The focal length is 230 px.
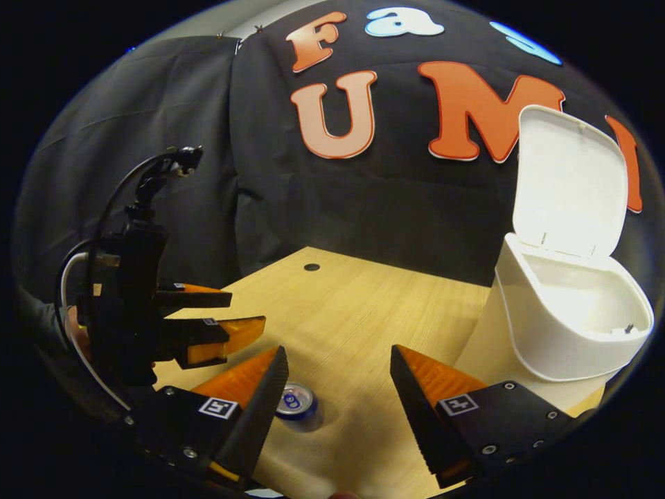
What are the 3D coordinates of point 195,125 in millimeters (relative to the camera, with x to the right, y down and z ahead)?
(-546, -565, 624)

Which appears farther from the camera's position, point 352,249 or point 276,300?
point 352,249

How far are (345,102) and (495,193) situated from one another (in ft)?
1.532

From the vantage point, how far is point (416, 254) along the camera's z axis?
0.619 metres

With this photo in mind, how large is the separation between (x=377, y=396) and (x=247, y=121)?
0.951m

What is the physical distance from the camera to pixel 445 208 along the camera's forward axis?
1.651ft

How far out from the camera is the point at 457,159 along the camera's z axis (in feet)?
1.359

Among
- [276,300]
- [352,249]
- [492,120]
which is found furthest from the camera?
[352,249]

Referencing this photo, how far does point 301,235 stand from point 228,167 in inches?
17.21

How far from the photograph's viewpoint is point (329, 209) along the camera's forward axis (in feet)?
2.275

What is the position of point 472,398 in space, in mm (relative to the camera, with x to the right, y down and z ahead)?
(63, 76, 63)

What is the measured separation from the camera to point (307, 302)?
0.534m

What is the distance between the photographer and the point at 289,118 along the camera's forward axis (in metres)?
0.603

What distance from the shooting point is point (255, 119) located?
0.628 meters

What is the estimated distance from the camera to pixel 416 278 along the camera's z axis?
2.043 feet

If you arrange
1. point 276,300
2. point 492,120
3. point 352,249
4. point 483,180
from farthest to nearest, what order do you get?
point 352,249 → point 276,300 → point 483,180 → point 492,120

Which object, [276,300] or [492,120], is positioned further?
[276,300]

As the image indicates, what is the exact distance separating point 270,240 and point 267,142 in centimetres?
41.8

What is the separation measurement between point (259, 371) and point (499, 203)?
0.570 metres

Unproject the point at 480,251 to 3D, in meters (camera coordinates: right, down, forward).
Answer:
(0.399, 0.005, 0.503)

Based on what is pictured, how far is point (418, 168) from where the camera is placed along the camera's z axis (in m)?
0.490

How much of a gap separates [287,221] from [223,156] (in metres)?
0.403

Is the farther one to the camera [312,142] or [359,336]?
[312,142]
